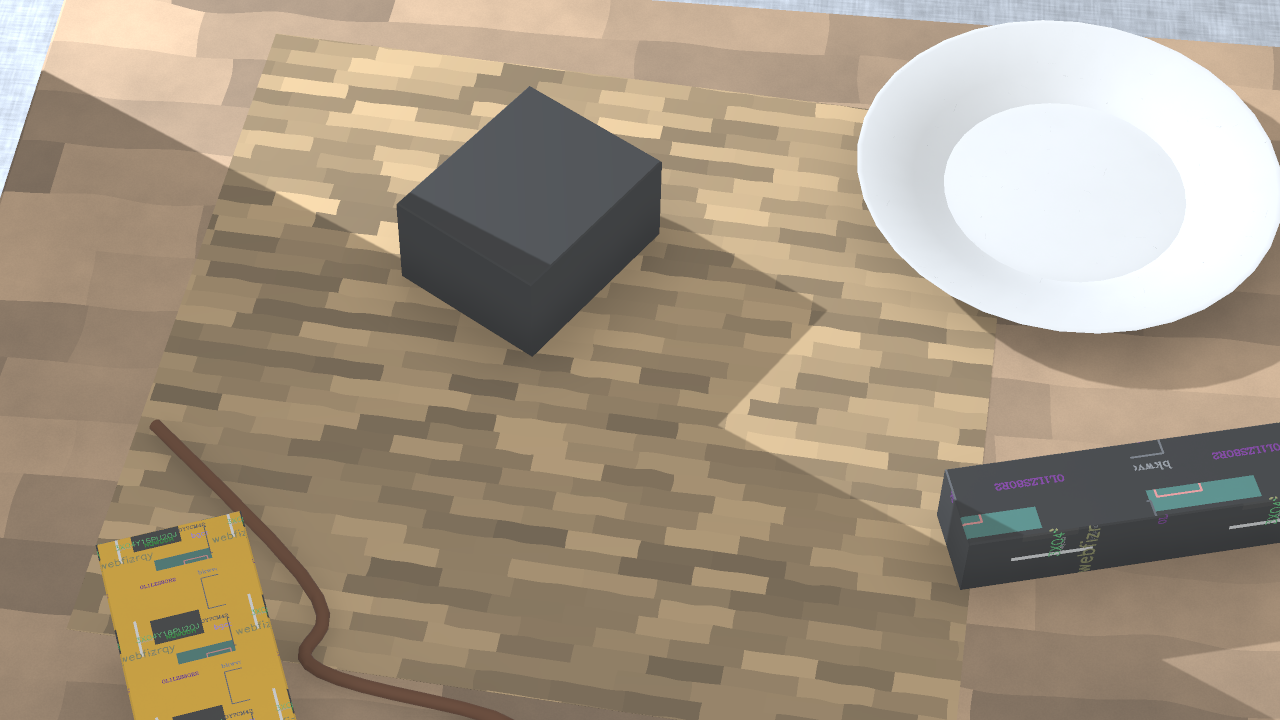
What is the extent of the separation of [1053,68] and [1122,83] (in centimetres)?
4.0

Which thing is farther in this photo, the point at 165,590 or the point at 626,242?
the point at 626,242

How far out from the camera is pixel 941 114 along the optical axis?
1.499 meters

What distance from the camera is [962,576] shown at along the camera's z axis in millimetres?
1301

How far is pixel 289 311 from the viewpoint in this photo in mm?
1413

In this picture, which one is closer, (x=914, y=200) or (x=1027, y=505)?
(x=1027, y=505)

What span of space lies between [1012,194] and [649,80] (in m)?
0.218

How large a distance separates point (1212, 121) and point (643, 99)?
0.319 m

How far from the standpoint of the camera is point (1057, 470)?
51.46 inches

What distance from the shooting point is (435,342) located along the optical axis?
140.2cm

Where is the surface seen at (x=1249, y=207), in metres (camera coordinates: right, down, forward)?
(0.331, -0.083, 1.450)

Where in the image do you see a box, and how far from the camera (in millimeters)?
[530, 219], 1379 millimeters

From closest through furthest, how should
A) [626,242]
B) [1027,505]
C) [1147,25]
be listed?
[1027,505]
[626,242]
[1147,25]

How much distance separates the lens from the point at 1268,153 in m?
1.469

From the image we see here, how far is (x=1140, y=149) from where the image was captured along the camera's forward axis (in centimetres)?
149.3

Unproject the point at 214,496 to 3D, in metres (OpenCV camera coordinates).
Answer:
(-0.213, 0.068, 1.337)

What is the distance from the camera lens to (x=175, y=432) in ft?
4.469

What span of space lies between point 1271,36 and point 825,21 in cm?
144.0
